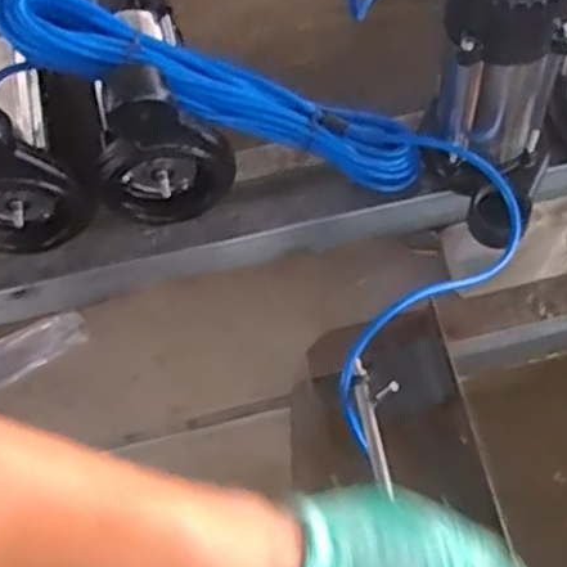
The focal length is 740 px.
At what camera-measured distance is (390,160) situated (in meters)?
0.690

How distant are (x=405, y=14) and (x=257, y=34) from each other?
0.162 metres

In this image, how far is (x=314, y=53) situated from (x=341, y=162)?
18.4 centimetres

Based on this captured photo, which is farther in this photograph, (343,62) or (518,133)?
(343,62)

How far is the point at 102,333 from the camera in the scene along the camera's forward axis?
5.137 feet

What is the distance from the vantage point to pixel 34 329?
5.114ft

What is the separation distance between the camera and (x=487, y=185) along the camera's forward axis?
665 mm

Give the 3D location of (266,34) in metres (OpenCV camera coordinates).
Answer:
(-0.015, -0.264, 0.828)

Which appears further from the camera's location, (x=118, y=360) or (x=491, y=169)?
(x=118, y=360)

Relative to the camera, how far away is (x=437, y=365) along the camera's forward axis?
2.029 feet

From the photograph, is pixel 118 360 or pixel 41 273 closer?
pixel 41 273

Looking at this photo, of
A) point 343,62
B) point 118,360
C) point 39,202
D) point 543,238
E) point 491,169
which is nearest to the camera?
point 491,169

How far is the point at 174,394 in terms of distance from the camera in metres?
1.486

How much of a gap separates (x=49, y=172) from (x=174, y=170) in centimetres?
10.9

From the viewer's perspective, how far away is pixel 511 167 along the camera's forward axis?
0.679 meters

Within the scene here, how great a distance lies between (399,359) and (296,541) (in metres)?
0.304

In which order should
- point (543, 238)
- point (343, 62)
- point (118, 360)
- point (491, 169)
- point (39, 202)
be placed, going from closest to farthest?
point (491, 169)
point (39, 202)
point (343, 62)
point (543, 238)
point (118, 360)

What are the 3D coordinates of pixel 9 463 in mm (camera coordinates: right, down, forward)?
(-121, 81, 342)

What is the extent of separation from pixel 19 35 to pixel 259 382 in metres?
0.914

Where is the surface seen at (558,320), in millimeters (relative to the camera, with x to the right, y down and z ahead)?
(249, 33, 649)

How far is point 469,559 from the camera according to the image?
1.199 feet

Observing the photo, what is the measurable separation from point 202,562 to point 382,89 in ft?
2.161

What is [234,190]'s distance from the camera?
2.454 ft
